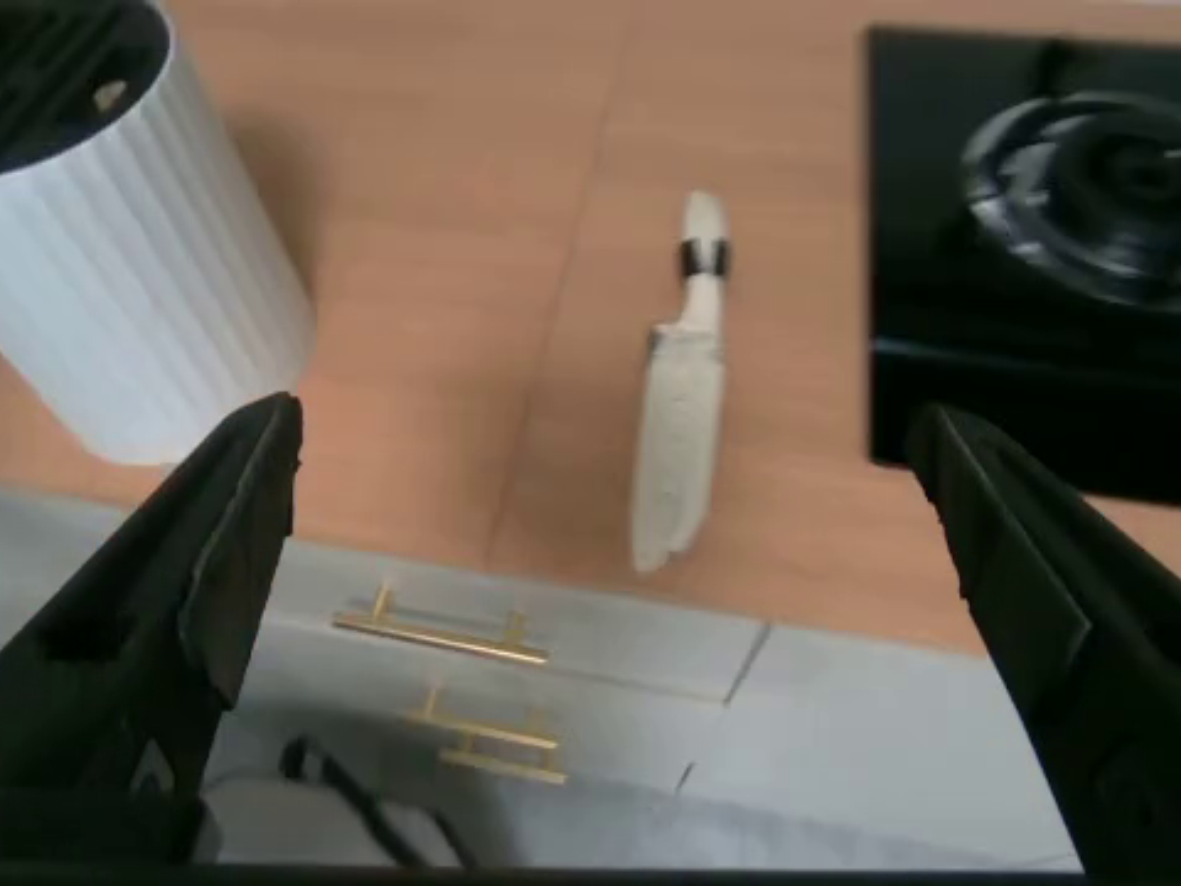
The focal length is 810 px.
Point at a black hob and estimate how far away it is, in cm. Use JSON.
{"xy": [1108, 173], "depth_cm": 51.8}
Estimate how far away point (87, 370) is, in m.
0.36
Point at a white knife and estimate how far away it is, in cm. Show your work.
Position in the image: (677, 446)
Opposite edges: (648, 379), (721, 388)
Size in pixels = √((721 - 648)² + (388 - 379)²) = 74 px
Physical size ≈ 4.1 cm
Distance = focal length × physical size / size in pixels = 810 × 4.1 / 74 = 44.9 cm
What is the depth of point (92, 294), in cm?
33.4
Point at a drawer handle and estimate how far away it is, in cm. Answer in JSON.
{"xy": [508, 643], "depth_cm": 54.2}
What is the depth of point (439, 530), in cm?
43.1
